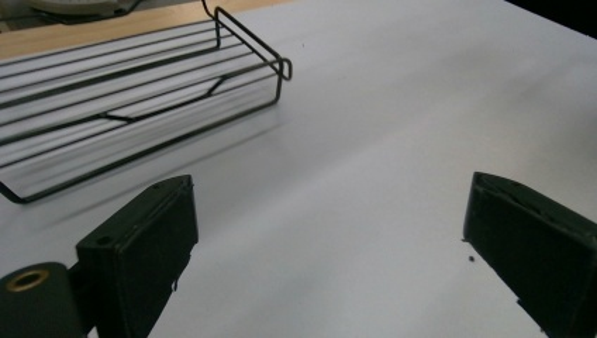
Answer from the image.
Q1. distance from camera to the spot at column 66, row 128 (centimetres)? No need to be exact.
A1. Roughly 23 centimetres

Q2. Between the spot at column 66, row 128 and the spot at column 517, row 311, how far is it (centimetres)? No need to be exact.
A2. Roughly 33 centimetres

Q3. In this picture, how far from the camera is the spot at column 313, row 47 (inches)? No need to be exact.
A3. Roughly 14 inches

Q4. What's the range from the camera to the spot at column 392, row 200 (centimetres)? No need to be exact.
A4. Roughly 22 centimetres

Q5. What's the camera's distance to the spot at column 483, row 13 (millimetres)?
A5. Roughly 481 millimetres

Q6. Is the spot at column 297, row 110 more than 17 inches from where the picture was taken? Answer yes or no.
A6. No

